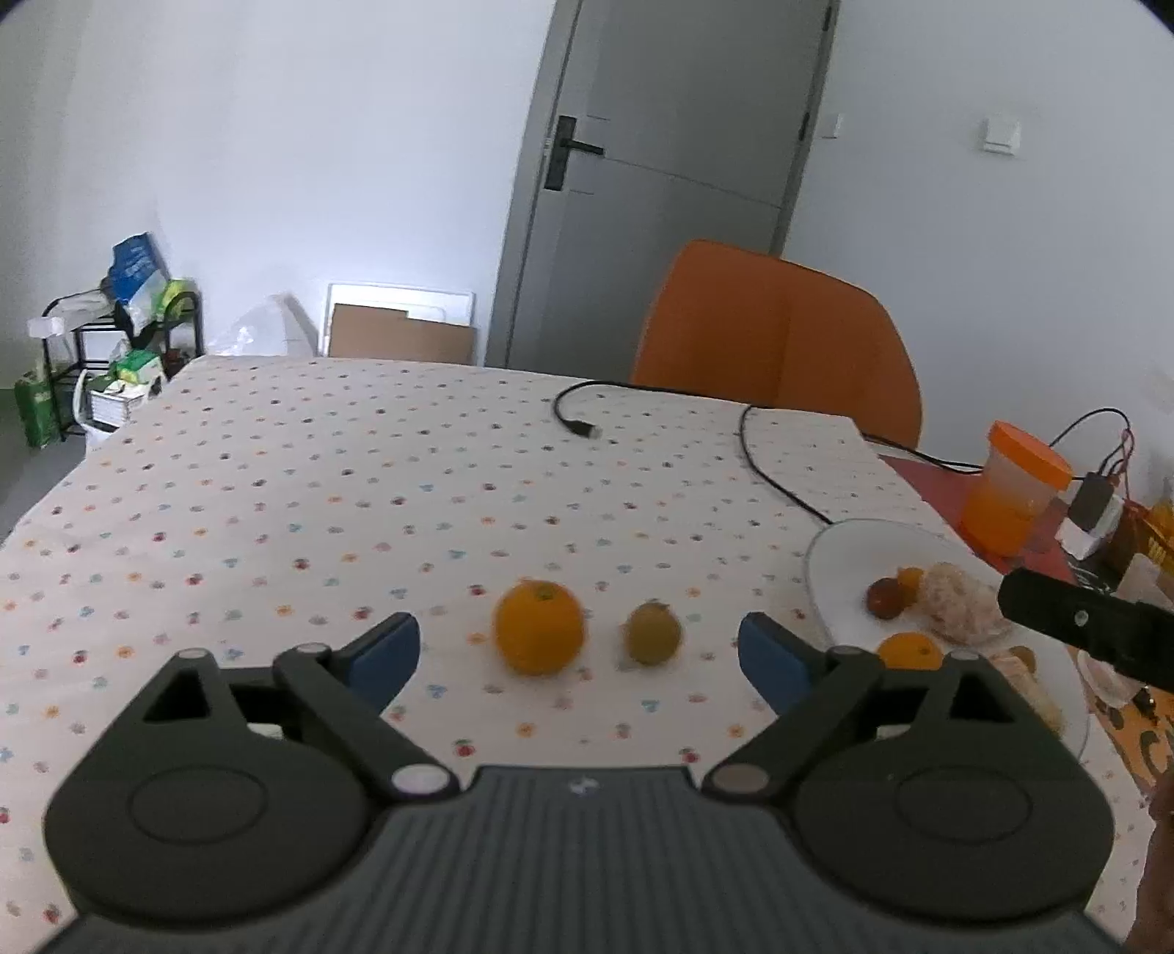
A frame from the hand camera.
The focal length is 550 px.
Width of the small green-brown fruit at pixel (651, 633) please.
approx. 28 mm

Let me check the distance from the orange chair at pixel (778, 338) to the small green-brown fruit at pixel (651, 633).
approx. 638 mm

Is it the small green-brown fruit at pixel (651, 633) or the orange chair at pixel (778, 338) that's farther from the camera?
the orange chair

